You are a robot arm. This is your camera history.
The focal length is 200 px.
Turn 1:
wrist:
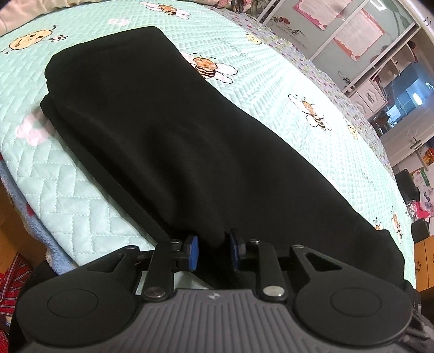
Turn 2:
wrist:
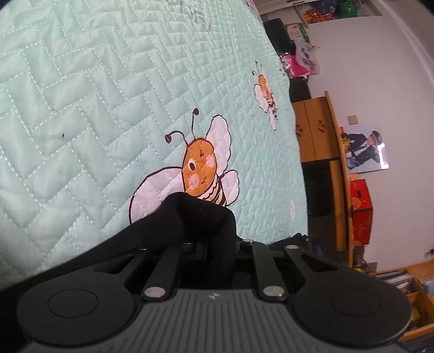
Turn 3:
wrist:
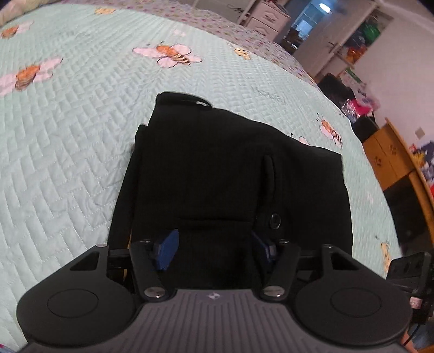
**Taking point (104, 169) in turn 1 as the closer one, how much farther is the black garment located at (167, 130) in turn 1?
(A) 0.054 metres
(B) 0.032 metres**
(B)

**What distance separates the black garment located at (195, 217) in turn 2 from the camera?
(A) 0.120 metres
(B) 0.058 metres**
(A)

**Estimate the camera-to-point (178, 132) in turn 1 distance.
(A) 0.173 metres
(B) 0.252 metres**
(A)

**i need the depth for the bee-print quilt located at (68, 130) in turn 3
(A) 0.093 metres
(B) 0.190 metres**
(B)

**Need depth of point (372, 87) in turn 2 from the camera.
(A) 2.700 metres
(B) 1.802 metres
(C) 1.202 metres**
(C)

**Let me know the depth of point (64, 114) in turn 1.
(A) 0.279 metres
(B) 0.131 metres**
(B)

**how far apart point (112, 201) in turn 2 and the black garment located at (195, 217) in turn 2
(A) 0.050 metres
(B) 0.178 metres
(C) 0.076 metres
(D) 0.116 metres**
(A)

